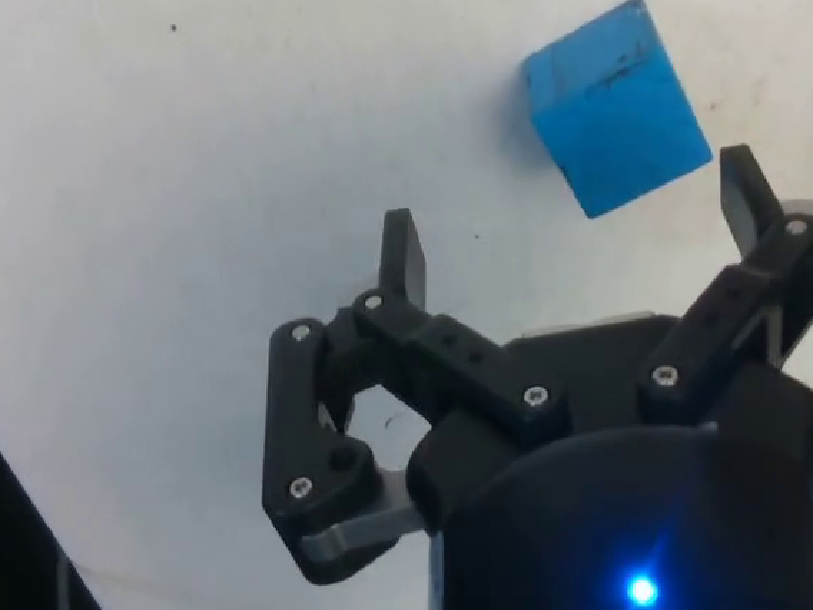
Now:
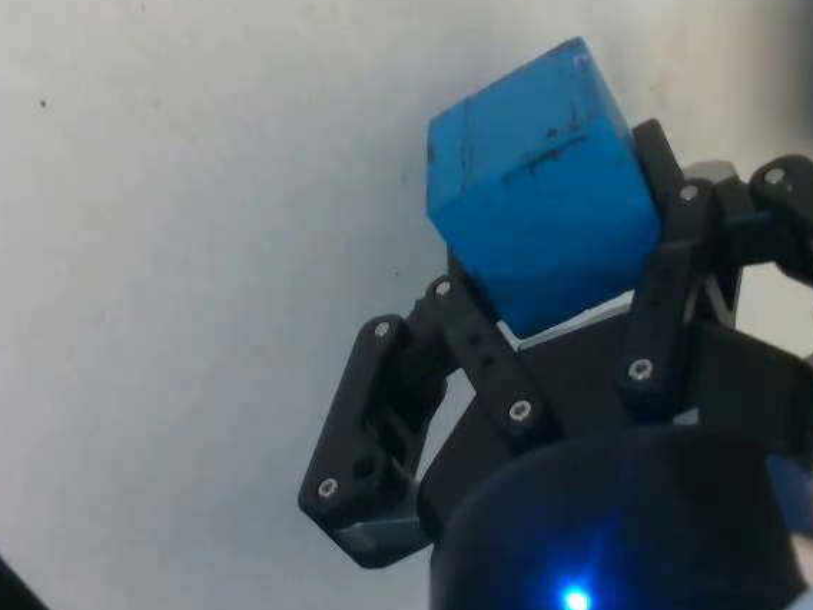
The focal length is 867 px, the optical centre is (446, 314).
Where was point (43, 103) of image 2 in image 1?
[174, 27]
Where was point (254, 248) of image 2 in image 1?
[347, 196]
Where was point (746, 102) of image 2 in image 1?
out of view
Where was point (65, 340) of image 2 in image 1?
[138, 264]
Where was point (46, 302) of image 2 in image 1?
[129, 225]
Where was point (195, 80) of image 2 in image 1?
[331, 28]
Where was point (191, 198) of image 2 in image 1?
[298, 141]
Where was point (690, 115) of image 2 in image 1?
[783, 121]
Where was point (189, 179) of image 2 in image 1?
[301, 122]
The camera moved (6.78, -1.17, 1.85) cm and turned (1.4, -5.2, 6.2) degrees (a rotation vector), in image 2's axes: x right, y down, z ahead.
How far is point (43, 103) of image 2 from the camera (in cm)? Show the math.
Match in image 1: (174, 27)
Lens distortion: small
Corrected for the turn = (174, 27) rotated by (-1.4, 5.2, -6.2) degrees = (233, 83)
Shift in x = 233 − 43 = 190 px
Pixels from centre = 233 − 446 = -213 px
Depth = (focal length × move right − pixels from centre × move ahead) ÷ shift = (867 × 6.78 − (-213) × 1.85) ÷ 190 = (5878.26 − (-394.05)) ÷ 190 = 6272.31 ÷ 190 = 33.0 cm
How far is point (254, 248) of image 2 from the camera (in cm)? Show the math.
Match in image 1: (347, 196)
Lens distortion: small
Corrected for the turn = (347, 196) rotated by (-1.4, 5.2, -6.2) degrees = (415, 225)
Shift in x = 415 − 254 = 161 px
Pixels from centre = 415 − 446 = -31 px
Depth = (focal length × move right − pixels from centre × move ahead) ÷ shift = (867 × 6.78 − (-31) × 1.85) ÷ 161 = (5878.26 − (-57.35)) ÷ 161 = 5935.61 ÷ 161 = 36.9 cm
